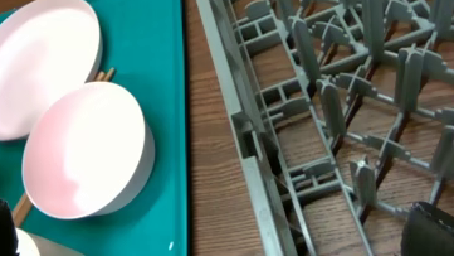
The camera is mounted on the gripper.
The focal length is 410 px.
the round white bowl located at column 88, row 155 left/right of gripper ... Left.
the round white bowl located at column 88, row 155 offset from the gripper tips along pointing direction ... 24.0 cm.
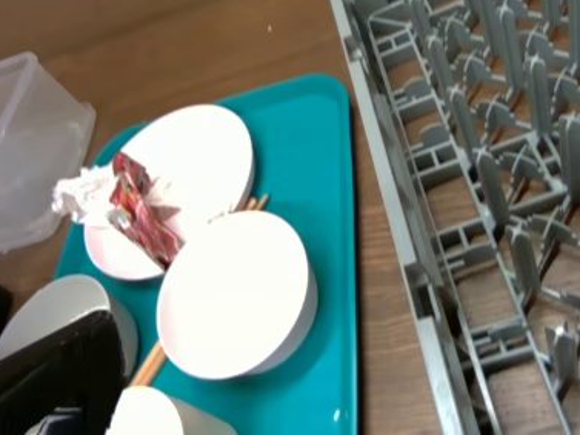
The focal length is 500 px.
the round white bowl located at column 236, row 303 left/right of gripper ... Left.
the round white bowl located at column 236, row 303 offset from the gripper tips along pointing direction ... 22.9 cm.
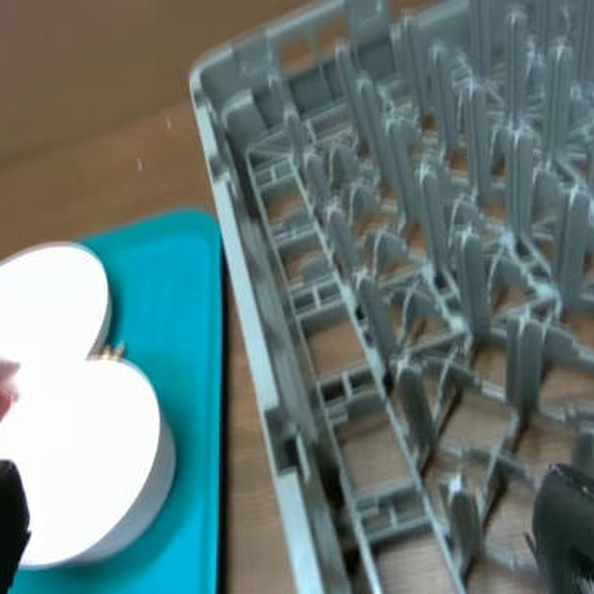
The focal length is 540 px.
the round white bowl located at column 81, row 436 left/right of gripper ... Left.
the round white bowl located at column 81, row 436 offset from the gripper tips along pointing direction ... 20.5 cm.
